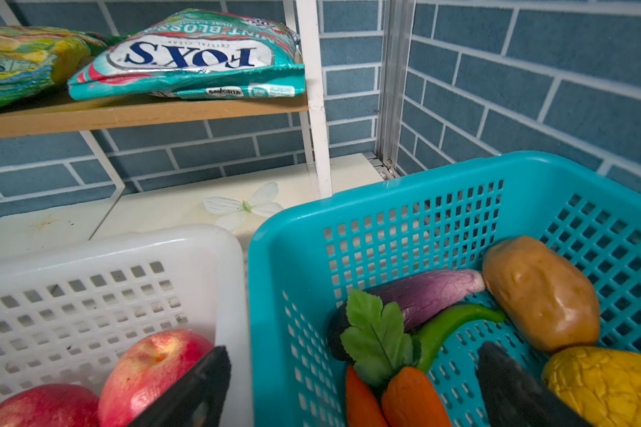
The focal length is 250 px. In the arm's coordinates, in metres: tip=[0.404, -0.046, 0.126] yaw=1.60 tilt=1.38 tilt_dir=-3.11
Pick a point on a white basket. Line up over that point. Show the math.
White basket: at (75, 301)
Where the gripper would land: (348, 422)
Gap right in the image: about -0.155 m
Gap up in the image: about 0.043 m
Image right, in the arm's axes = (cos(yaw), sin(yaw)) = (cos(1.60), sin(1.60)) = (-0.029, 1.000)
Image up, in the arm's axes = (-sin(yaw), cos(yaw)) = (-1.000, -0.029)
Move = gap right * image right + gap up * image up = -0.155 * (-0.029, 1.000) + 0.043 * (-1.000, -0.029) = (-0.039, -0.156) m
Target = tip + move = (0.404, -0.046) + (-0.039, -0.156) = (0.365, -0.202) m
Distance to move = sqrt((-0.039)^2 + (-0.156)^2) = 0.161 m
Lined up to begin with (within 0.02 m)? 0.161 >= 0.02, so no
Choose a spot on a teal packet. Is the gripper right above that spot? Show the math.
Teal packet: at (207, 55)
Where the gripper would land: (348, 422)
Gap right in the image: about -0.091 m
Gap up in the image: about 0.150 m
Image right, in the arm's axes = (cos(yaw), sin(yaw)) = (cos(1.60), sin(1.60)) = (-0.029, 1.000)
Image up, in the arm's axes = (-sin(yaw), cos(yaw)) = (-1.000, -0.029)
Move = gap right * image right + gap up * image up = -0.091 * (-0.029, 1.000) + 0.150 * (-1.000, -0.029) = (-0.147, -0.095) m
Target = tip + move = (0.404, -0.046) + (-0.147, -0.095) = (0.257, -0.141) m
Distance to move = sqrt((-0.147)^2 + (-0.095)^2) = 0.175 m
Lined up (within 0.02 m)? 0.175 >= 0.02, so no
